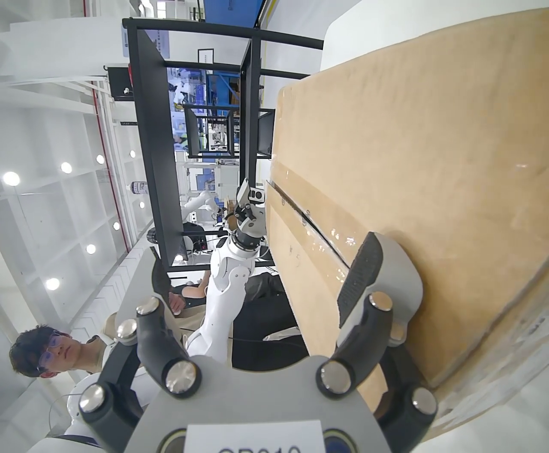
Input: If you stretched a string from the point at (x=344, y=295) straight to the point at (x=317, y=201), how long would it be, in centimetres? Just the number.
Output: 9.9
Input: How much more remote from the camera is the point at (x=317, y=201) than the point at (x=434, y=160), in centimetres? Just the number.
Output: 9.4
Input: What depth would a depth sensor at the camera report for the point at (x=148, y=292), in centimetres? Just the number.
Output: 8.5
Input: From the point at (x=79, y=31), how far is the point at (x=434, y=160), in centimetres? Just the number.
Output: 392.2
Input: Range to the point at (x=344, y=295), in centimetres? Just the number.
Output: 9.1
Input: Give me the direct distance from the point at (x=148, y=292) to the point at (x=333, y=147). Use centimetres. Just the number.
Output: 14.3
